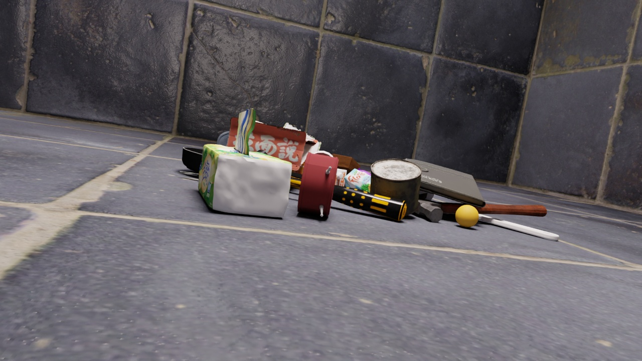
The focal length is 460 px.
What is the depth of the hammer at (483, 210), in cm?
91.8
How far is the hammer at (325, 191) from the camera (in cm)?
81.0
